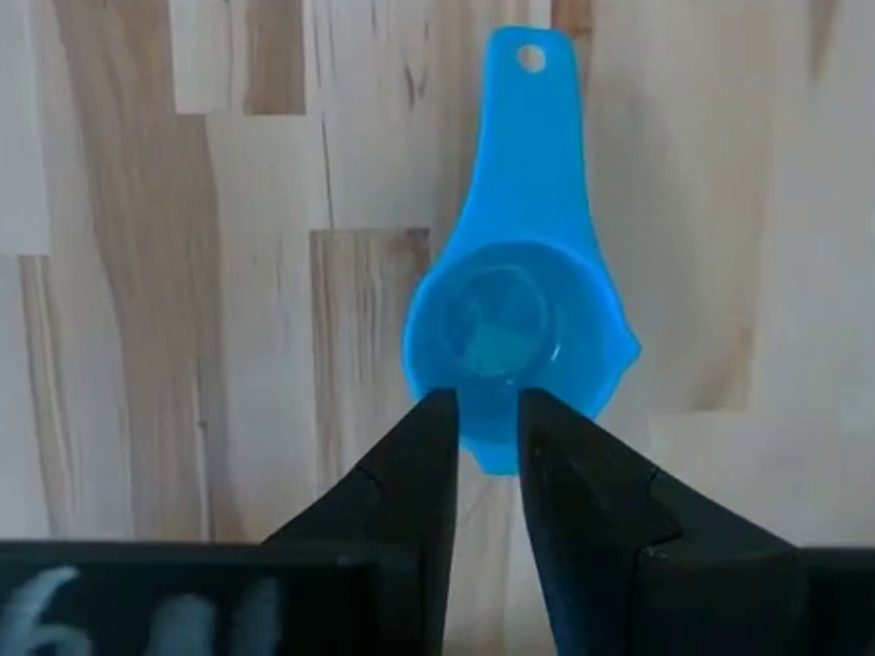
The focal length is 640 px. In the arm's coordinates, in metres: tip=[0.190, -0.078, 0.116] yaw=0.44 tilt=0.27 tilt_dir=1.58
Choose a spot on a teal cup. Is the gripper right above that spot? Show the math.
Teal cup: pixel (514, 332)
Spot straight below the gripper: (434, 334)
Gap right in the picture ≈ 0.034 m
Gap up in the picture ≈ -0.005 m
Picture right, in the arm's axes = (cos(yaw), sin(yaw)) = (cos(0.44), sin(0.44)) = (0.905, 0.426)
Picture up, in the arm's axes = (-sin(yaw), cos(yaw)) = (-0.426, 0.905)
Move = gap right × picture right + gap up × picture up = 0.034 × (0.905, 0.426) + (-0.005) × (-0.426, 0.905) = (0.033, 0.010) m
Goal = tip + move = (0.190, -0.078) + (0.033, 0.010) = (0.223, -0.068) m
Length of the move = √(0.033² + 0.010²) = 0.034 m
Lined up (within 0.02 m)? 0.034 ≥ 0.02, so no
